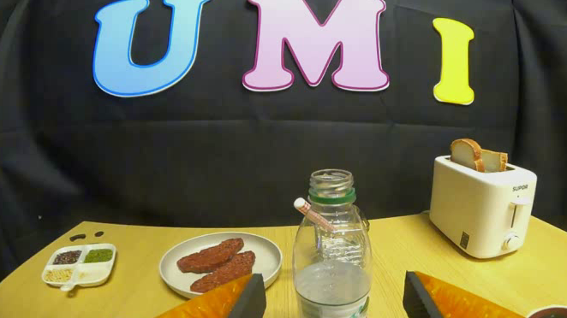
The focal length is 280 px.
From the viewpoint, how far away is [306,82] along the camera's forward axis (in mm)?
607

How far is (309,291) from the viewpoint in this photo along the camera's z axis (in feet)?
0.572

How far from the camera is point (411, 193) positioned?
2.209 feet

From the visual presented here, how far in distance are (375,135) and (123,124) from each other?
600 mm

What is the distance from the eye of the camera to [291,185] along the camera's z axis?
63.4cm

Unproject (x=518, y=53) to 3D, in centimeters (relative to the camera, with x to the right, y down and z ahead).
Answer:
(85.5, -48.2, 70.8)

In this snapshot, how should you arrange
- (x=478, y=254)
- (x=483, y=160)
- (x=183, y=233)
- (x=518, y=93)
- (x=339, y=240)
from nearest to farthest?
(x=339, y=240) → (x=478, y=254) → (x=483, y=160) → (x=183, y=233) → (x=518, y=93)

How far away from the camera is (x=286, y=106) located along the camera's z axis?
608 millimetres

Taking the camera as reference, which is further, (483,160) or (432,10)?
(432,10)

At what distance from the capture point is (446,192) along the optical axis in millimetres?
446

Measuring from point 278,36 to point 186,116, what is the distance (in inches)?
11.39

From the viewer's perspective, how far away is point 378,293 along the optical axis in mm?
324

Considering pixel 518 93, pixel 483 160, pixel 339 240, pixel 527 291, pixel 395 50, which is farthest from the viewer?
pixel 518 93

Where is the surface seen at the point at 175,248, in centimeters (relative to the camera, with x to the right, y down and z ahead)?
(-20.4, 18.0, 46.1)

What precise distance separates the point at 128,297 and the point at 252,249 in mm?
255

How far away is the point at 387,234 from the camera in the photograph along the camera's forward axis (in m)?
0.505

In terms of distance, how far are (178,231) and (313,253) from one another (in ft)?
1.626

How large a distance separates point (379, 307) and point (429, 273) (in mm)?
118

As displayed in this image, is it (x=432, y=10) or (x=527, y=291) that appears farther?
(x=432, y=10)

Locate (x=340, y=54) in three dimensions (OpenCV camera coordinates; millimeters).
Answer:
(124, -285, 610)

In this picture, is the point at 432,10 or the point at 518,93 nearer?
the point at 432,10

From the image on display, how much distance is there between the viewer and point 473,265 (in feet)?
1.123

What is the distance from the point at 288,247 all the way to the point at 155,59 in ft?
1.797
